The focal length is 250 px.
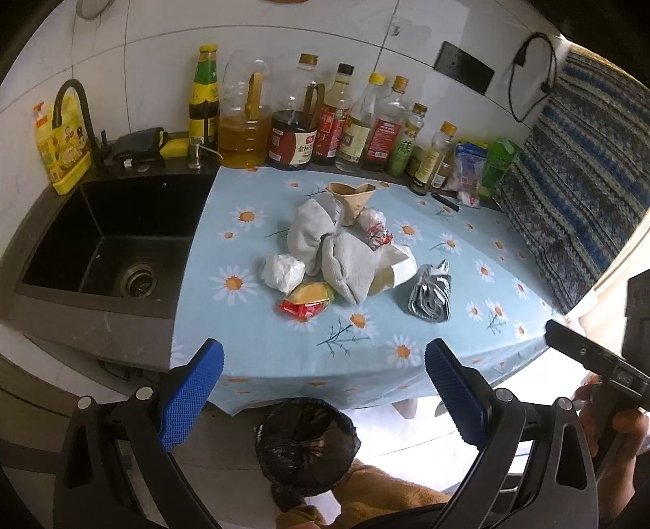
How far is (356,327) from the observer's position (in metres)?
0.328

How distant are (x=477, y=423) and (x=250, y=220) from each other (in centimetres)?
40.6

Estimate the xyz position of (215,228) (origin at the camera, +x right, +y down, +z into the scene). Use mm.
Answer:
(-177, -69, 373)

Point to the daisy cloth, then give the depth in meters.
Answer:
(251, 333), 0.291 meters

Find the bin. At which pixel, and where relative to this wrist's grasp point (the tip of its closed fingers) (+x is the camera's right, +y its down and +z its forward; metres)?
[306, 442], offset (-0.053, 0.446, 0.460)

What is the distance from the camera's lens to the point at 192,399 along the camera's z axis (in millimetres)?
77

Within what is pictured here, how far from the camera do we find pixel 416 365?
0.312m

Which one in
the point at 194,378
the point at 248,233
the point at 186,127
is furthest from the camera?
the point at 186,127

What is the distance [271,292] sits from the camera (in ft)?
1.082

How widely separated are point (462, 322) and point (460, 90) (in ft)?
1.839

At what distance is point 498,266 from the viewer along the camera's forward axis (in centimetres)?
49.4

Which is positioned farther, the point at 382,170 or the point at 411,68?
the point at 382,170

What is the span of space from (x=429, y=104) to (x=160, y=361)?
733 millimetres

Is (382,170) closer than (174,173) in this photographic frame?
No

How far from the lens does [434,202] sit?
580mm

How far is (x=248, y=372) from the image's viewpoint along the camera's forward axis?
261 millimetres

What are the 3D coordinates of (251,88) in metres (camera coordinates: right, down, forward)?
(-0.139, -0.342, 0.361)

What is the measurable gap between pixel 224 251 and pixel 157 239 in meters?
0.357

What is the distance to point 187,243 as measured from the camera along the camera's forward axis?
1.868ft
